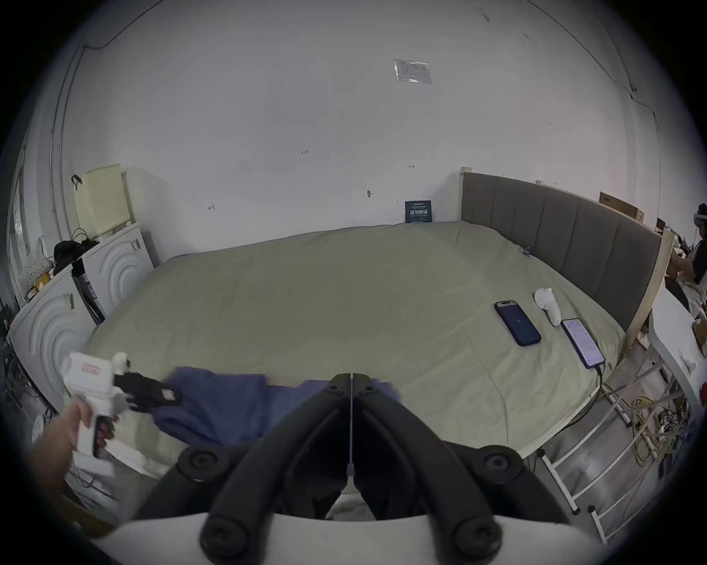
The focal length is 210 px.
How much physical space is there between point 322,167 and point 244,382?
1.10 m

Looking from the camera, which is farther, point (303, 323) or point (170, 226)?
point (170, 226)

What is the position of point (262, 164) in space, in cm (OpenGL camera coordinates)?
(-51.2, 66.1, -100.3)

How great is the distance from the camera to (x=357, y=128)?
0.97 meters

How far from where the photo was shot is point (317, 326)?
0.48 m

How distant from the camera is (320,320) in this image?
1.632 ft

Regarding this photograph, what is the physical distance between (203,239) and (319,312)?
1.15 m

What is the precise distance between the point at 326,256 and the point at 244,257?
0.42 m

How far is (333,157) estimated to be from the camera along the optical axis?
41.04 inches

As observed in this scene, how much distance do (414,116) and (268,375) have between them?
139.0 centimetres

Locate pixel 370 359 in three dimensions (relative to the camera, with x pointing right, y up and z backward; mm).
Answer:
(33, -148, -388)

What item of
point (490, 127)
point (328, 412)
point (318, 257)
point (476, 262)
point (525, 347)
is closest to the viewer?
point (328, 412)

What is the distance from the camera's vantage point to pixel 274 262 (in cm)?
83.7

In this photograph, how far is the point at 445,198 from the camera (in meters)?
1.22

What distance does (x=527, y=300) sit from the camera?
46.5 cm

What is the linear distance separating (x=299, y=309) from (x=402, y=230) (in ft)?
2.46

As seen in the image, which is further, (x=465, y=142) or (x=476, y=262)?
(x=465, y=142)

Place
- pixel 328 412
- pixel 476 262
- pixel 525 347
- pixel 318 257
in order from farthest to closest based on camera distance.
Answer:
1. pixel 318 257
2. pixel 476 262
3. pixel 525 347
4. pixel 328 412

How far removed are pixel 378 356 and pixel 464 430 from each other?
20.9cm

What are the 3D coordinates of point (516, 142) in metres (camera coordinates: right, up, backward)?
(1.209, 1.045, -1.027)

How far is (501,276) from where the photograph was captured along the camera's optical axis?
569mm

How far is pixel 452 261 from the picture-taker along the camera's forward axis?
68.9 centimetres

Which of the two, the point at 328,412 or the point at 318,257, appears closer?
the point at 328,412
